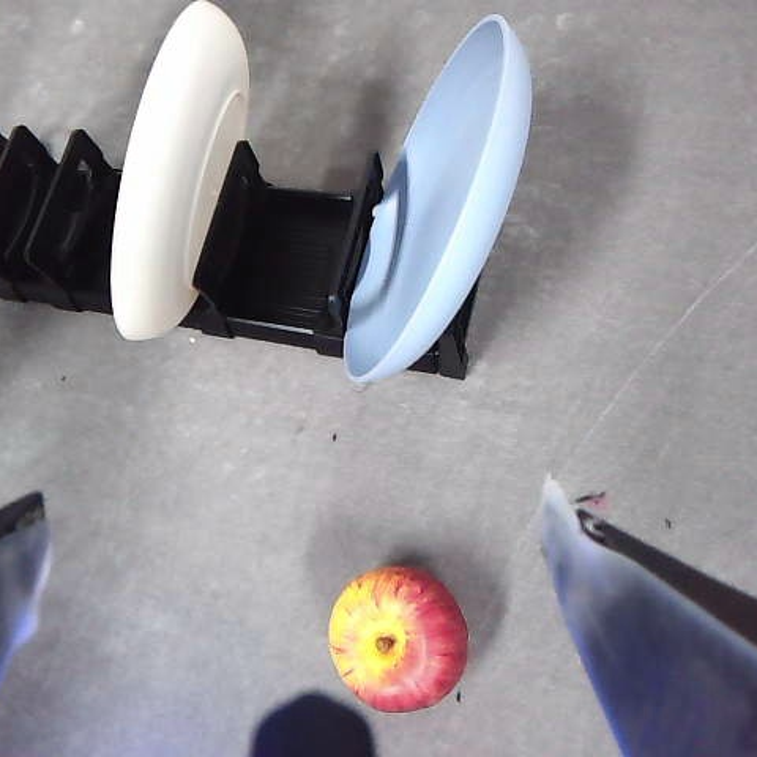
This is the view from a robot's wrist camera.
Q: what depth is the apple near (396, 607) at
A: Approximately 89 millimetres
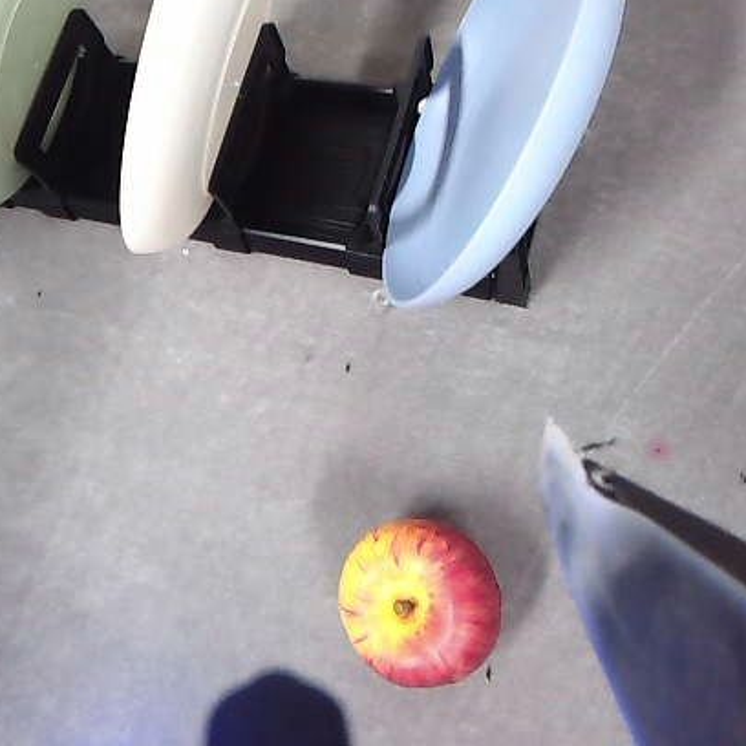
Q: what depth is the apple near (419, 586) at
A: Approximately 87 millimetres
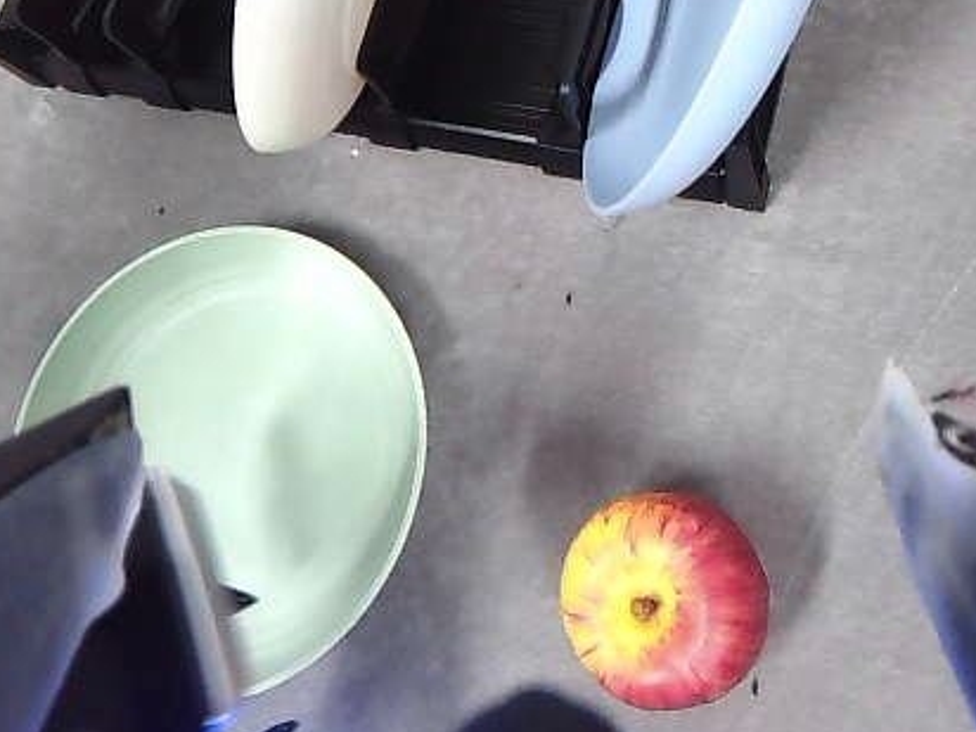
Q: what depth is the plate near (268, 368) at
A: Approximately 484 millimetres
